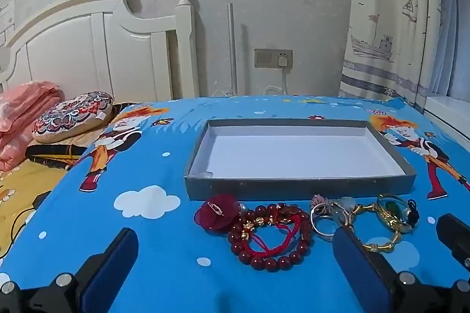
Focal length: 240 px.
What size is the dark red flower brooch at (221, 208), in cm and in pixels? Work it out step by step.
Real size: about 4.5 cm
Opposite edges: (205, 230), (232, 195)
Apparent size = sqrt((232 - 205)^2 + (230 - 195)^2) = 44 px
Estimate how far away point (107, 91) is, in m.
1.036
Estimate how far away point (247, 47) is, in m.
0.974
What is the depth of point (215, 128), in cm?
40.2
